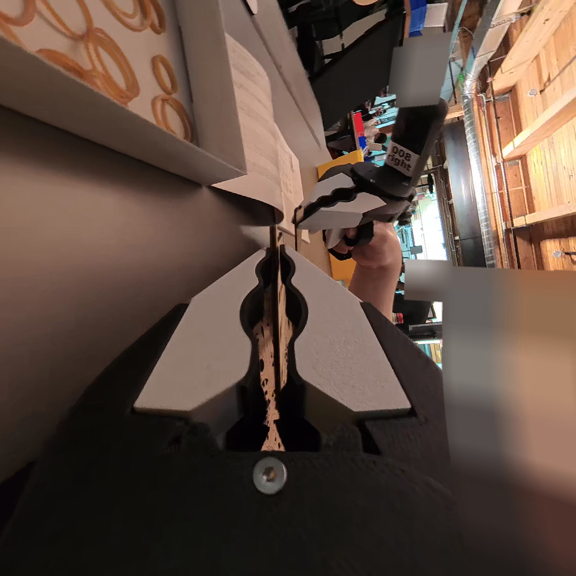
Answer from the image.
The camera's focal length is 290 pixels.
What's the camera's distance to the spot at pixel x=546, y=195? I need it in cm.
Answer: Depth: 490.1 cm.
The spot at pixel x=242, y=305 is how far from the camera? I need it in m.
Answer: The depth is 0.095 m.
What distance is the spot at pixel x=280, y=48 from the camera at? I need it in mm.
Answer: 473 mm.
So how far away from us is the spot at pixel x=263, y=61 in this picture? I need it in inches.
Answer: 14.4 in, roughly.
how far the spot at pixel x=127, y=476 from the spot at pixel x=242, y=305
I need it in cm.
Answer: 5.3 cm
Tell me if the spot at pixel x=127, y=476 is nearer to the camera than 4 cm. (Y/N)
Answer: N
